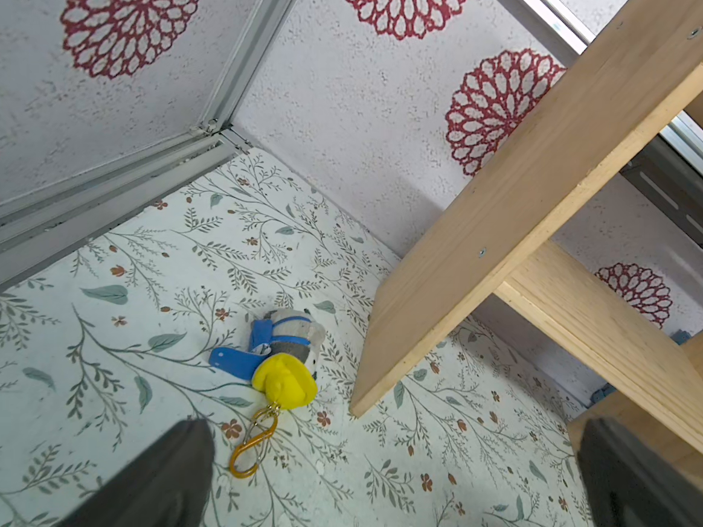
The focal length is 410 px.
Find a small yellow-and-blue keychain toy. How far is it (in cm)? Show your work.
Position in the image: (276, 363)
Edge pixels: (213, 349), (288, 409)
Size in the image = √((288 − 213)² + (409 − 349)²) = 96 px
True size ≈ 8.1 cm
Distance from the camera = focal length × true size ÷ size in the image = 410 × 8.1 ÷ 96 = 34.6 cm
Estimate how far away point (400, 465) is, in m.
0.404
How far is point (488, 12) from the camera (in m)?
0.594
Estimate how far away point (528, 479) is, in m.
0.504
